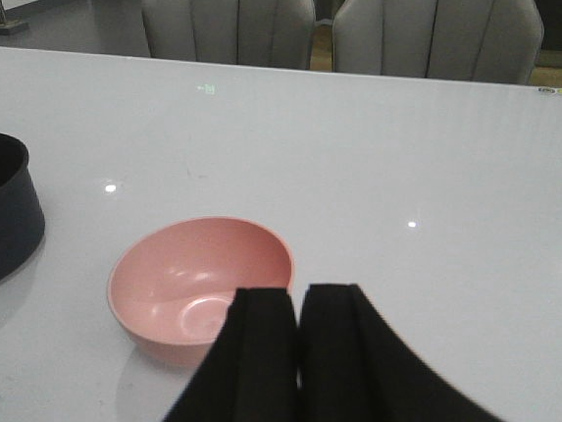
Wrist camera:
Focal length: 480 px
Q1. Kindly provide the distance between the spot at pixel (375, 70) and the spot at pixel (38, 291). I need it in cm. Reply in plain English.
A1. My estimate is 95.7 cm.

Q2. the depth at the spot at pixel (38, 291) (cm)? Reply in plain English.
A2. 42.4 cm or so.

Q3. Along the viewing direction, how far away is the spot at pixel (412, 69) (cm)? Reply in plain English.
A3. It's roughly 117.6 cm from the lens.

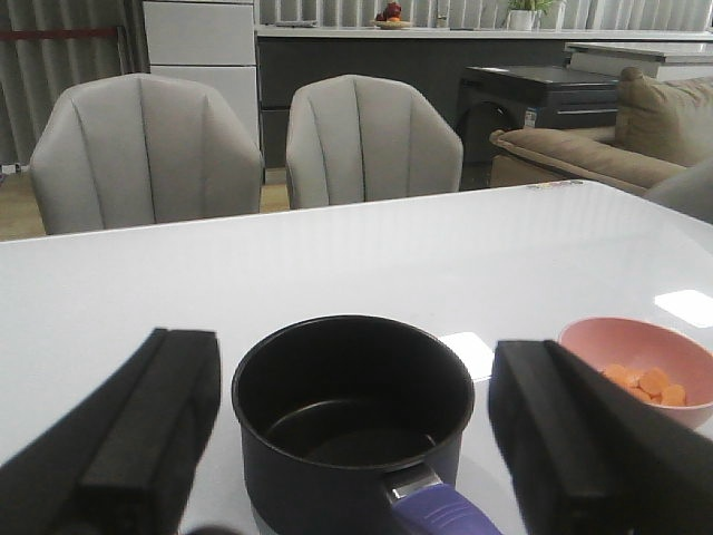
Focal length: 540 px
Q4. Kindly provide the distance between the spot at pixel (652, 511) and the spot at pixel (579, 407). I need it in cm. Reply in plain English.
A4. My estimate is 1.9 cm.

Q5. the depth at the spot at pixel (370, 177) (cm)? Reply in plain English.
A5. 139.8 cm or so.

Q6. Along the viewing direction, how far away is the spot at pixel (579, 407) (cm)? Reply in plain English.
A6. It's roughly 8.8 cm from the lens.

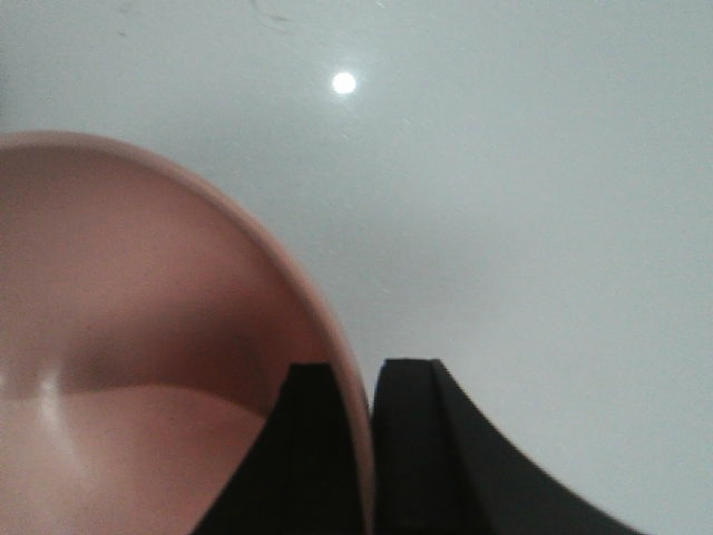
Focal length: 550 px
Q7. Kindly provide the distance between the spot at pixel (378, 327) and the spot at pixel (593, 402). I need it in cm. Reply in plain English.
A7. My estimate is 10.9 cm.

Q8. the depth at the spot at pixel (389, 507) (cm)? Reply in plain English.
A8. 7.7 cm or so.

Q9. Along the viewing direction, how far away is the spot at pixel (353, 360) (cm)? Reply in plain English.
A9. It's roughly 26.7 cm from the lens.

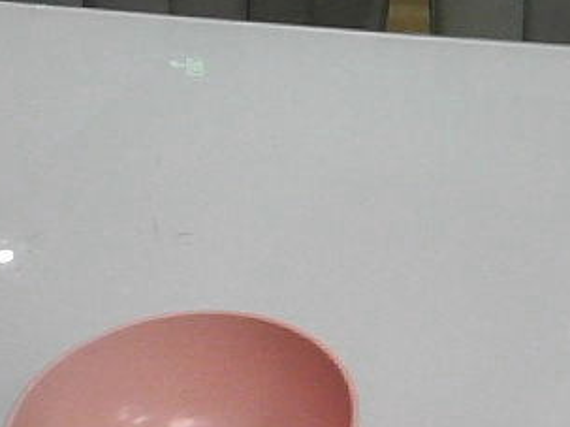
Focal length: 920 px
Q10. Kindly provide the distance between the spot at pixel (298, 390) and the spot at pixel (130, 155). I need it in cm. Reply in plain English.
A10. My estimate is 32.8 cm.

Q11. the depth at the spot at pixel (8, 268) (cm)? Reply in plain English.
A11. 55.5 cm or so.

Q12. Along the viewing direction, how far away is the spot at pixel (70, 46) (cm)? Reply in plain English.
A12. It's roughly 87.4 cm from the lens.

